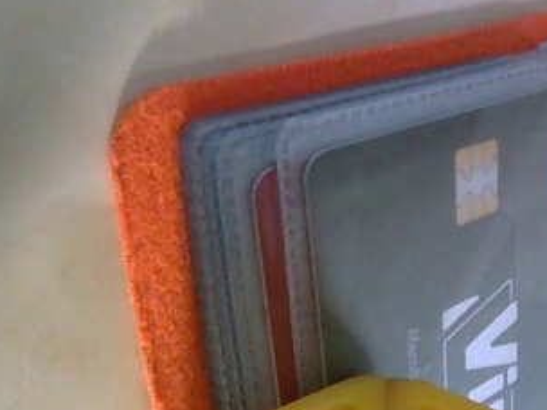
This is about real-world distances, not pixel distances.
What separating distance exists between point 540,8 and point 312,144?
5.9 centimetres

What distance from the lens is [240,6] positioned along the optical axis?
0.081m

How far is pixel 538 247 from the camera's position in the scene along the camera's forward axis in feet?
0.348

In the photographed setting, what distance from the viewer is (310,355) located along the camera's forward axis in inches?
3.46

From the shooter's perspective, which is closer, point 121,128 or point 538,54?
point 121,128

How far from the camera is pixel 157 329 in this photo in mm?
83

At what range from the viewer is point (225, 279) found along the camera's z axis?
82 millimetres

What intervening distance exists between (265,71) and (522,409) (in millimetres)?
71

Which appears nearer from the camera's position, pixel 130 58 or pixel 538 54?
pixel 130 58

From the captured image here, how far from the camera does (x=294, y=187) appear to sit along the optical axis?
81 millimetres

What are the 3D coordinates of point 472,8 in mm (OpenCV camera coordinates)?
(30, -30, 104)

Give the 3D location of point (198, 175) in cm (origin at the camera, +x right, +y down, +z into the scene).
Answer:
(-0.8, -0.3, 7.8)

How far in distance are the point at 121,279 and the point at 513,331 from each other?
61 millimetres

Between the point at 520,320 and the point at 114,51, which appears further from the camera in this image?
the point at 520,320

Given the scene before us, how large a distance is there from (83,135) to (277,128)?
2.0 cm

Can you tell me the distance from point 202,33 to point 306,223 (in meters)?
0.024

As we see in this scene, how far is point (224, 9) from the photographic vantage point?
0.263 feet

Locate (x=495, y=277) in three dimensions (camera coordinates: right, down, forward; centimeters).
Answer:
(3.3, 1.1, 10.2)

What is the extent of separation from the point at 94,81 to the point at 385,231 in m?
0.039

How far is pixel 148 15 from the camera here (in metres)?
0.075

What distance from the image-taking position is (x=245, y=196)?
7.9 cm
